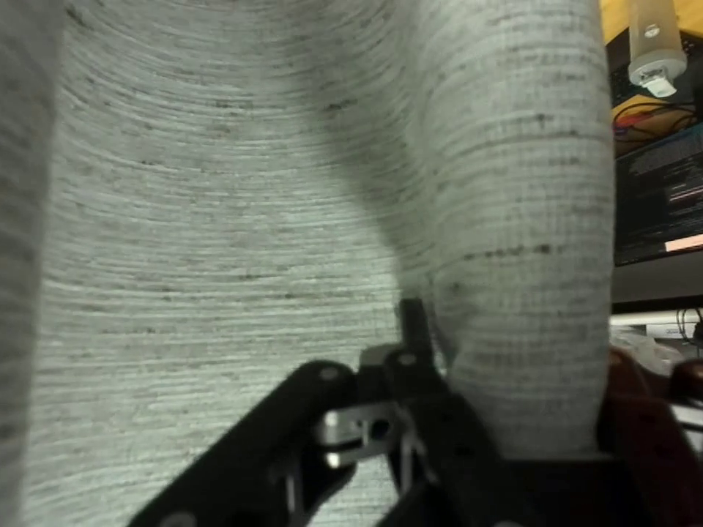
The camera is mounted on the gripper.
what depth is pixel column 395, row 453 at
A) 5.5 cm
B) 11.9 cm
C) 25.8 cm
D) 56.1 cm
B
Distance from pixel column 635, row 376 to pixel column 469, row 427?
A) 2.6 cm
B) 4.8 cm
B
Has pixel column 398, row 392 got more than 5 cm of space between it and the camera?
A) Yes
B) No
A
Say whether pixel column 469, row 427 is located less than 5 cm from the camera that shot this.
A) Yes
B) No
B
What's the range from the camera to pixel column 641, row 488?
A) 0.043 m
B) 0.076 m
B
